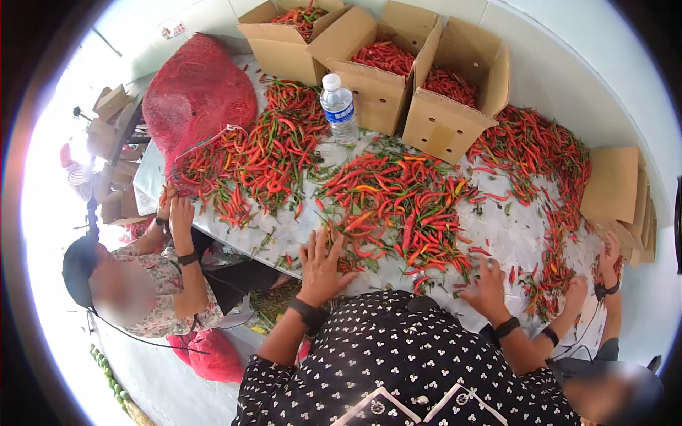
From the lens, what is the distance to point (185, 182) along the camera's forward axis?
0.51 metres

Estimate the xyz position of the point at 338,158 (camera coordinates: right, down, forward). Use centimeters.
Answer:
(-5.5, -16.7, 52.2)

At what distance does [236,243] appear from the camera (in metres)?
0.49

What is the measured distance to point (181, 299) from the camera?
0.42 m

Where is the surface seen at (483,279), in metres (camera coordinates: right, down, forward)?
(0.290, 0.126, 0.445)

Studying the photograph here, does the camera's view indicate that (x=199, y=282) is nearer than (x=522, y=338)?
No

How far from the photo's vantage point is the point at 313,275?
43.1 centimetres

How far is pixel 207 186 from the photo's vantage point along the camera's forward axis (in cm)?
51.4

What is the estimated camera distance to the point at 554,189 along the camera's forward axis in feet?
1.68

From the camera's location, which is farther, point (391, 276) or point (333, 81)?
point (391, 276)

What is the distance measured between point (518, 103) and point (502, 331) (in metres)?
0.68

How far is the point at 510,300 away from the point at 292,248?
1.929ft

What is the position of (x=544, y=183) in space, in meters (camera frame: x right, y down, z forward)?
(0.600, -0.137, 0.514)

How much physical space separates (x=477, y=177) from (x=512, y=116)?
0.27 m

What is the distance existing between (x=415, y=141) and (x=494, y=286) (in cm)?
39.0

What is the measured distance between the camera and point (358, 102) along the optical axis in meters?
0.43

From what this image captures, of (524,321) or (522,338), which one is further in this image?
(524,321)

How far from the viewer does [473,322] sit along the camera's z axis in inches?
18.24

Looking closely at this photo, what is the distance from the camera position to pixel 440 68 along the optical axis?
444mm

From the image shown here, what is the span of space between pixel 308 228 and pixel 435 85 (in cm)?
45.3

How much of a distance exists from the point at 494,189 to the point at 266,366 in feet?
2.17
